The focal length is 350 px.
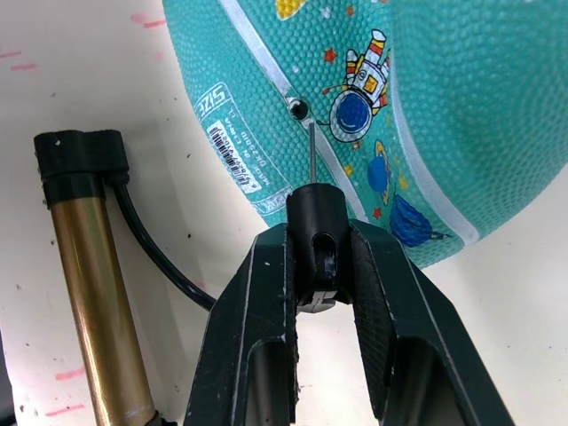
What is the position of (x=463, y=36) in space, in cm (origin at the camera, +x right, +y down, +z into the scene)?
(4.0, -3.9, 7.7)

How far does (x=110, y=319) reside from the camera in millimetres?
186

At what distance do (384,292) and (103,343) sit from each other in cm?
17.3

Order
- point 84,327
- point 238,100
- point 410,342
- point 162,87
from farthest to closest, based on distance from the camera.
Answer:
point 162,87 → point 84,327 → point 238,100 → point 410,342

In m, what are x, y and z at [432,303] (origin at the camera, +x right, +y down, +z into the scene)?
(0.028, 0.018, 0.066)

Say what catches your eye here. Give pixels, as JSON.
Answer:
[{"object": "thin metal needle", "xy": [311, 155]}]

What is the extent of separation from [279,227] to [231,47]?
0.066m

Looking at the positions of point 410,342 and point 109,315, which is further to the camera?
point 109,315

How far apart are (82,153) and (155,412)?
0.150m

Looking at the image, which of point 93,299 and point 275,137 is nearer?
point 275,137

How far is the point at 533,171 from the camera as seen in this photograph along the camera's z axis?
0.289ft

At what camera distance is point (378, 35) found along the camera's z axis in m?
0.116

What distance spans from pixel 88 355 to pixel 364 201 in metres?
0.164

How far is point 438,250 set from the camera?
11.0 centimetres

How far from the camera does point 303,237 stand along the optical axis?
3.57 inches

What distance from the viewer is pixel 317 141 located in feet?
0.407

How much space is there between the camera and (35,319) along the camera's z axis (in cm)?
21.5

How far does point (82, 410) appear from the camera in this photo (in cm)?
21.3
